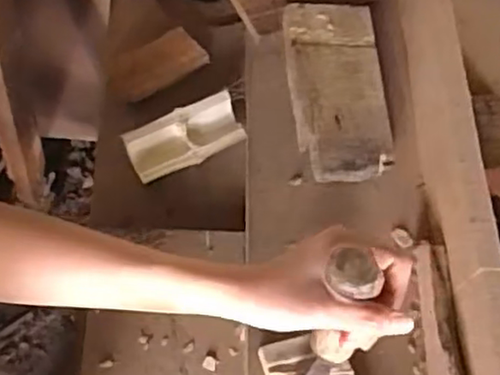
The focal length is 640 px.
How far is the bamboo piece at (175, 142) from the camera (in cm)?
70.3
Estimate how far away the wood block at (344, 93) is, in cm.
69.1
